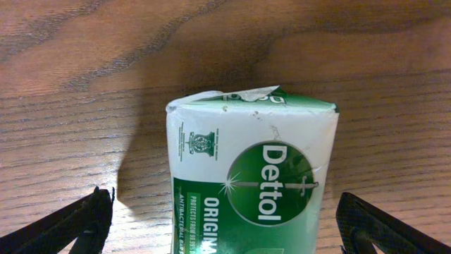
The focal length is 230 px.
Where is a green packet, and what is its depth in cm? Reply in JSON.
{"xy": [251, 136], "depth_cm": 6.9}
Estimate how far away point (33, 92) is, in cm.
9.4
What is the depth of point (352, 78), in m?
0.094
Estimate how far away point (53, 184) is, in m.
0.102
